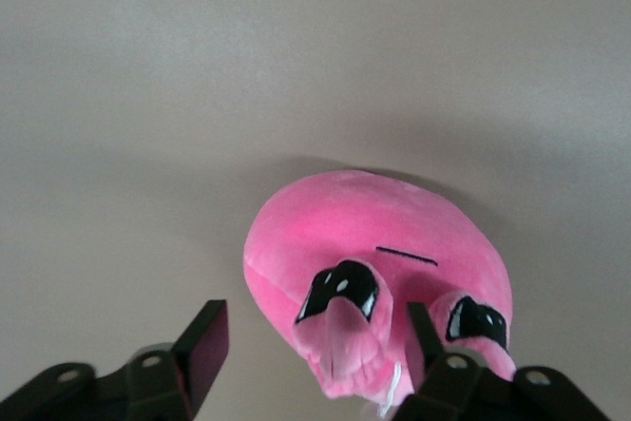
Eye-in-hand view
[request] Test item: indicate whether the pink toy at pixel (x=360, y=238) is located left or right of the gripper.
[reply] Pretty sure it's right.
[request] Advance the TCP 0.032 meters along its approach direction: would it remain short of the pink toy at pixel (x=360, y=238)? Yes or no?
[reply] Yes
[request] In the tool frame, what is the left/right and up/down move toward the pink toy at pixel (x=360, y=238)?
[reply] The gripper should go 0.021 meters right and 0.023 meters up.
